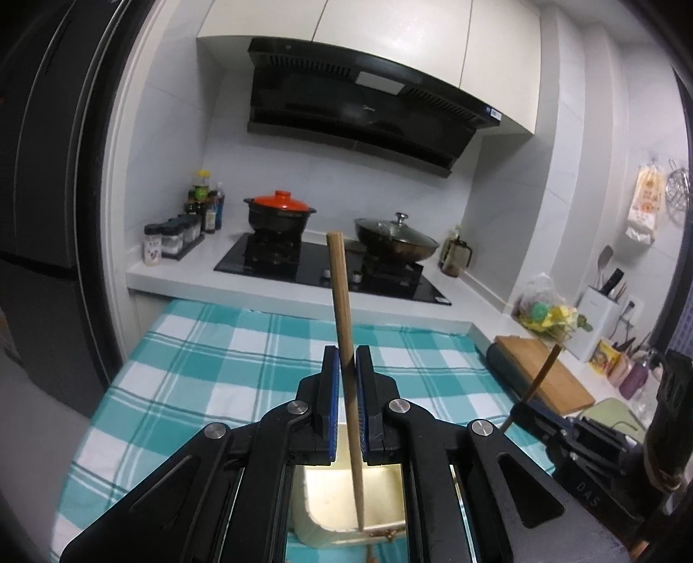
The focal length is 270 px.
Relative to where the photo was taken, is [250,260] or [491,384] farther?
[250,260]

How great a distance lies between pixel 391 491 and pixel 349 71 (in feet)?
3.48

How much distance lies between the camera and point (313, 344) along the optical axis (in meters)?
0.60

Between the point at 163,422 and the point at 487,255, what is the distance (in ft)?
3.95

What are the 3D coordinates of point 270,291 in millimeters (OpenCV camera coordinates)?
(-189, 11, 668)

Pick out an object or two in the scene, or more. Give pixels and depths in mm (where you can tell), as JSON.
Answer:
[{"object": "lidded wok", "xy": [396, 241], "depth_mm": 820}, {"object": "wooden chopstick", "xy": [342, 312]}, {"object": "black hob", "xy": [303, 260], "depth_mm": 909}, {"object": "teal checked cloth", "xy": [208, 368], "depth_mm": 440}, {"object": "dark fridge", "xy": [48, 173]}, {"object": "red-lidded pot", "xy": [280, 212], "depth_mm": 789}]

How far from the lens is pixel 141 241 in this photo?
1.998 ft

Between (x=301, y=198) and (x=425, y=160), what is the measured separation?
56.2cm

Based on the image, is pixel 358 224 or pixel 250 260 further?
pixel 358 224

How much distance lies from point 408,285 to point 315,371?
0.53 metres

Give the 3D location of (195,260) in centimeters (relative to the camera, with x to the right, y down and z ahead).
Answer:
(-45.3, -8.0, 72.2)

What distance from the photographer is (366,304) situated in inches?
28.51

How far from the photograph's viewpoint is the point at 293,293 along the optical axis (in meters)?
0.69

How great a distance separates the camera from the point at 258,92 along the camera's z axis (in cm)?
74.2

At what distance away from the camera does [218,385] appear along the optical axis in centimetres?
41.5

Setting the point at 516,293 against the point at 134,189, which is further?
the point at 516,293

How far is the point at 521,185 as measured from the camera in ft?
2.75

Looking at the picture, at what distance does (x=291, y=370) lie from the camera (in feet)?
1.65
